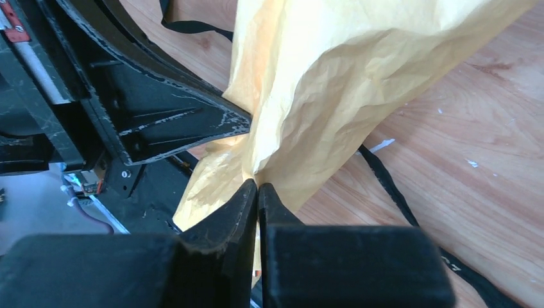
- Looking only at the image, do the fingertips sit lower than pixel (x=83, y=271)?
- nope
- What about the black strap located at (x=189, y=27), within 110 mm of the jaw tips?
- nope
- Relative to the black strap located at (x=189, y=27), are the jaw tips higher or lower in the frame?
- lower
